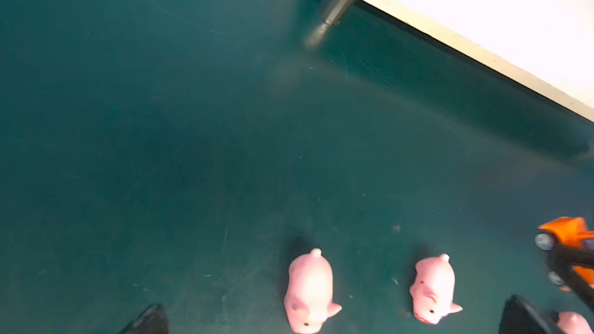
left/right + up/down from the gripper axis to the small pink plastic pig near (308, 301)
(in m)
left 0.014, down 0.099
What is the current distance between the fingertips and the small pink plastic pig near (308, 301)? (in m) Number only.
0.128
